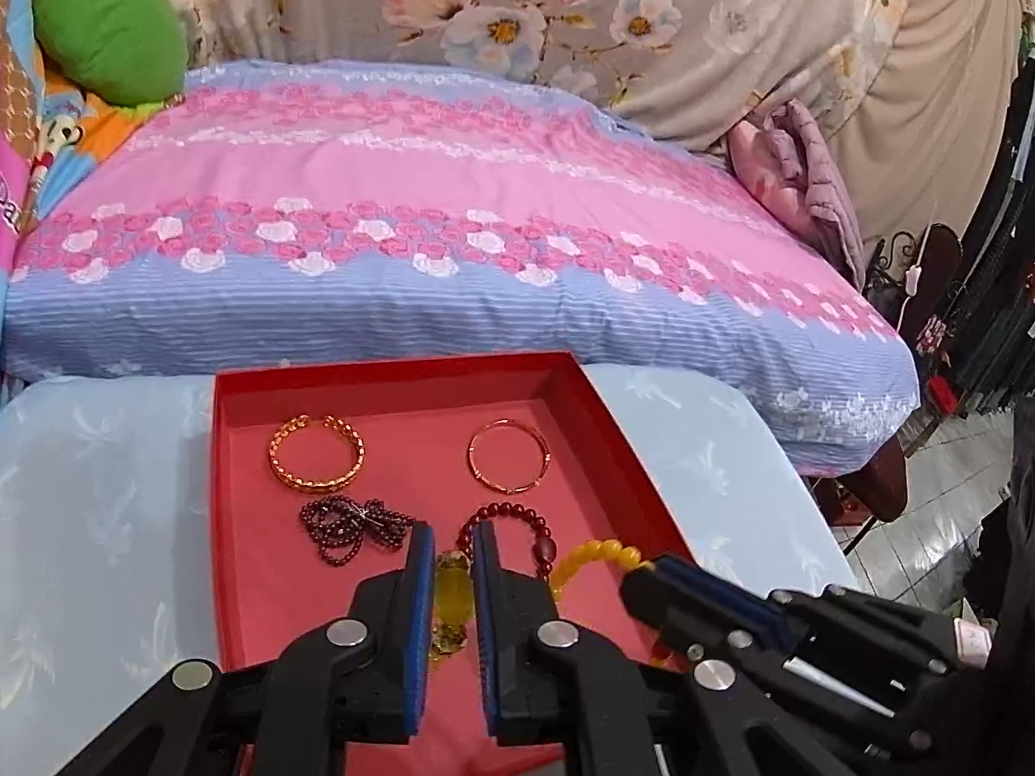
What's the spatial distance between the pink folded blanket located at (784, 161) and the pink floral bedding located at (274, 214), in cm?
about 103.7 centimetres
